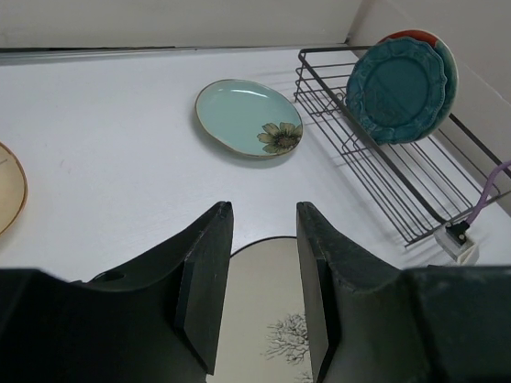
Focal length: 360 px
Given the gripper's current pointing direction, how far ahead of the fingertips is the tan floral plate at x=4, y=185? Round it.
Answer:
17 cm.
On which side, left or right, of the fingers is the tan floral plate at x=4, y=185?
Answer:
Left.
